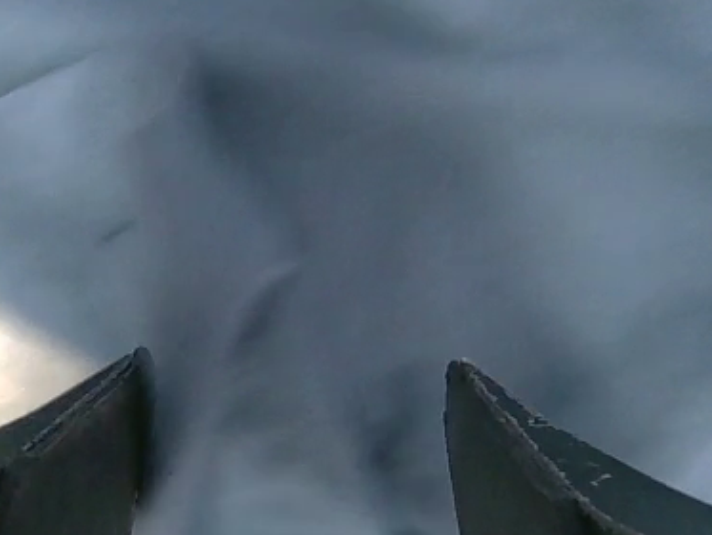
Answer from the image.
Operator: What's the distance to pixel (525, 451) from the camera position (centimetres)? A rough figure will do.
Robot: 10
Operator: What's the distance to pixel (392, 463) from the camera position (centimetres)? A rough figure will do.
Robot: 19
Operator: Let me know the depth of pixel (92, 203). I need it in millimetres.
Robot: 156
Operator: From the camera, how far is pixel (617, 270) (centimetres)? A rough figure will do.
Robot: 18
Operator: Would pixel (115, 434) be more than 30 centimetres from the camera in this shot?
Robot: nope
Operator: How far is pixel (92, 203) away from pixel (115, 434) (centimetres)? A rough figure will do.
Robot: 6
